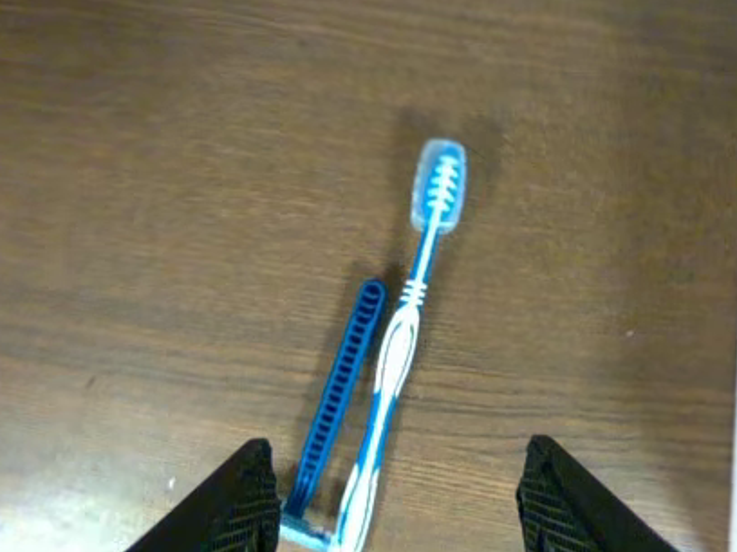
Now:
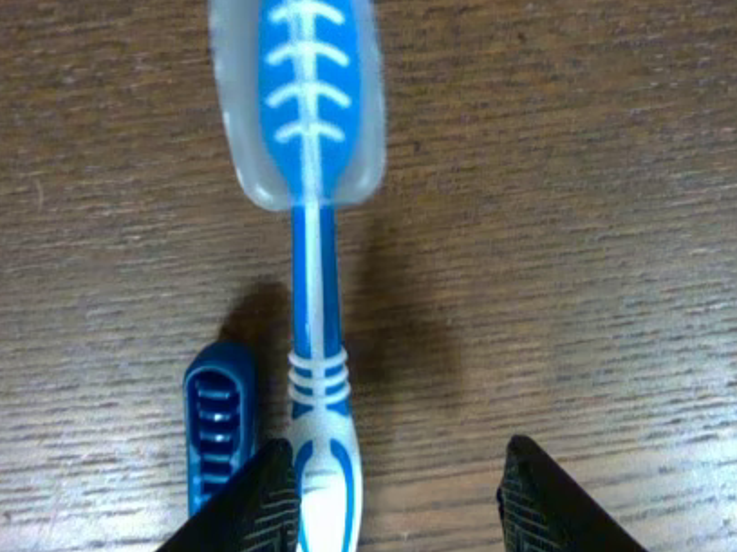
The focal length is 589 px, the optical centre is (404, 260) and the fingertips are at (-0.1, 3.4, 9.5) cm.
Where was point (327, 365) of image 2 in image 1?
[421, 286]
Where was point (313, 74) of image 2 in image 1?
[445, 189]
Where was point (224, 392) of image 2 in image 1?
[375, 295]
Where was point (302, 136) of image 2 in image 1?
[436, 206]
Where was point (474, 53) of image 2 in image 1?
[495, 201]
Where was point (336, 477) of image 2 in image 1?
[408, 337]
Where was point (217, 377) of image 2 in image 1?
[374, 288]
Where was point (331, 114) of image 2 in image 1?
[447, 202]
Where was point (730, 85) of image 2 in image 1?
[584, 232]
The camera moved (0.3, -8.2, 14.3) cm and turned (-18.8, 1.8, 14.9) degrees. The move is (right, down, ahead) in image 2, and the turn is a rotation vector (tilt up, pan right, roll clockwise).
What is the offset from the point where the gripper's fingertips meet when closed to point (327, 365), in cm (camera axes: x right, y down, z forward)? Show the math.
Match in image 1: (421, 286)
Lens distortion: small
Corrected for the turn = (421, 286) rotated by (18.8, -1.8, -14.9) degrees = (383, 87)
Parallax in y = 87 - 365 = -278 px
Pixels from centre = 87 - 260 = -173 px
Depth = (focal length * move down - pixels from centre * move ahead) / parallax = (589 * (-8.2) - (-173) * 14.3) / (-278) = (-4829.8 - (-2473.9)) / (-278) = -2355.9 / (-278) = 8.5 cm
Right of the camera = (x - centre x) * depth / focal length = (327 - 404) * 8.5 / 589 = -1.1 cm
Down from the camera = (y - centre y) * depth / focal length = (365 - 260) * 8.5 / 589 = 1.5 cm
Offset = (right, down, depth) - fingertips = (-1.1, 1.5, 8.5) - (-0.1, 3.4, 9.5) = (-1.0, -1.9, -1.0) cm
If I closed now, would that point be between the fingertips? no
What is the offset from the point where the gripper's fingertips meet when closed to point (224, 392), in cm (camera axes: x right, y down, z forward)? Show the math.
Match in image 1: (375, 295)
Lens distortion: small
Corrected for the turn = (375, 295) rotated by (18.8, -1.8, -14.9) degrees = (340, 109)
Parallax in y = 109 - 392 = -283 px
Pixels from centre = 109 - 260 = -151 px
Depth = (focal length * move down - pixels from centre * move ahead) / parallax = (589 * (-8.2) - (-151) * 14.3) / (-283) = (-4829.8 - (-2159.3)) / (-283) = -2670.5 / (-283) = 9.4 cm
Right of the camera = (x - centre x) * depth / focal length = (224 - 404) * 9.4 / 589 = -2.9 cm
Down from the camera = (y - centre y) * depth / focal length = (392 - 260) * 9.4 / 589 = 2.1 cm
Offset = (right, down, depth) - fingertips = (-2.9, 2.1, 9.4) - (-0.1, 3.4, 9.5) = (-2.8, -1.3, -0.1) cm
If I closed now, would that point be between the fingertips? maybe
